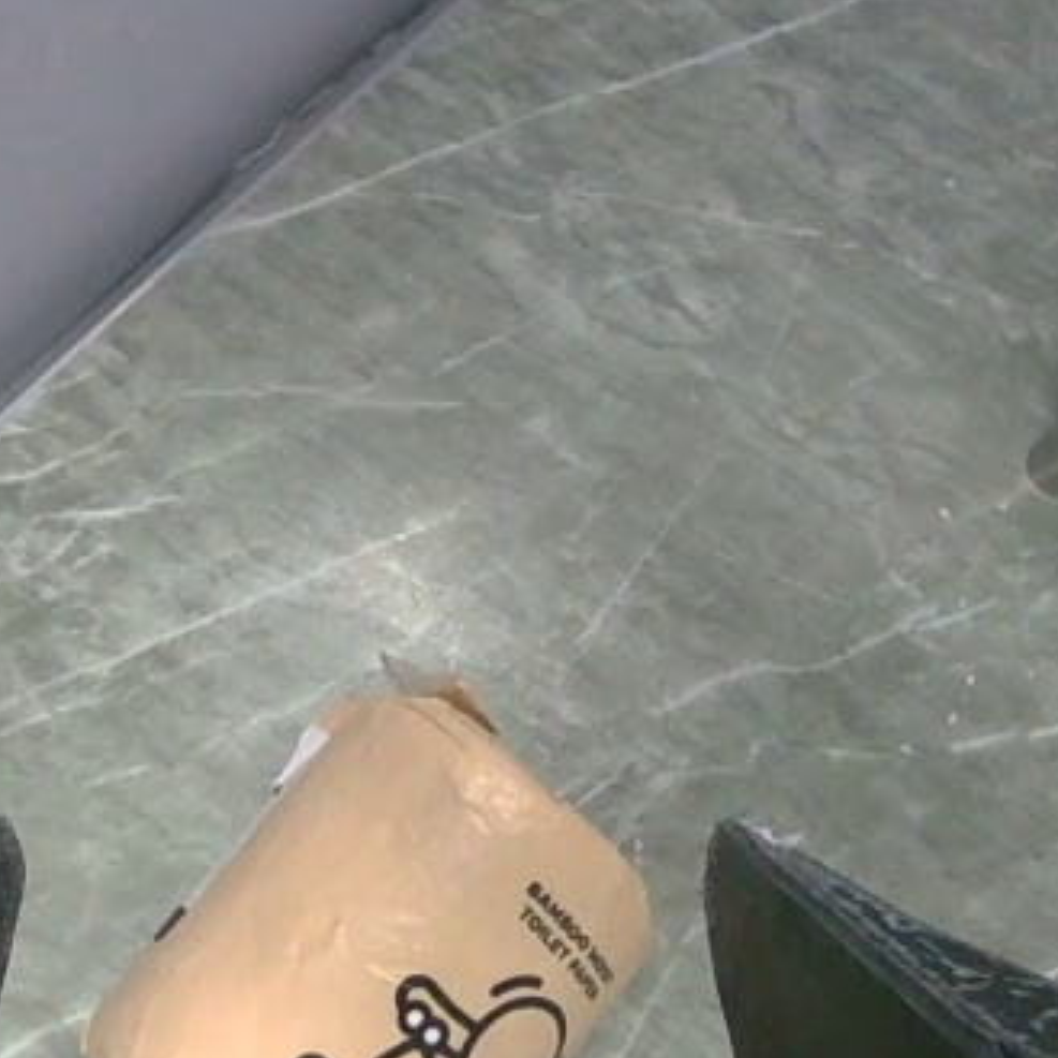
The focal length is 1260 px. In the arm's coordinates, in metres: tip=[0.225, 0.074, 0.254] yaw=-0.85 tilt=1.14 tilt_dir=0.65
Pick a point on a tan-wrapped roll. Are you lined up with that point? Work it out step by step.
Tan-wrapped roll: pixel (323, 1046)
Spot straight below the gripper: (335, 939)
Offset right in the image ≈ -0.002 m
Offset up in the image ≈ -0.024 m
Image right, in the arm's axes = (cos(yaw), sin(yaw)) = (cos(-0.85), sin(-0.85)) = (0.660, -0.751)
Image up, in the arm's axes = (-sin(yaw), cos(yaw)) = (0.751, 0.660)
Move = offset right · image right + offset up · image up = -0.002 · (0.660, -0.751) + (-0.024) · (0.751, 0.660) = (-0.019, -0.014) m
New position = tip + move = (0.225, 0.074) + (-0.019, -0.014) = (0.206, 0.060) m
Length of the move = √((-0.019)² + (-0.014)²) = 0.024 m
Lined up (within 0.02 m)? 0.024 ≥ 0.02, so no
